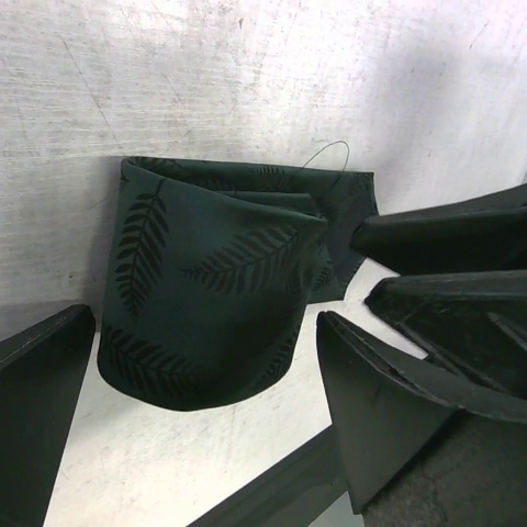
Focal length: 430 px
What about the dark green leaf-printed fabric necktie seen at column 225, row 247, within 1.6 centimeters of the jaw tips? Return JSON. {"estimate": false}
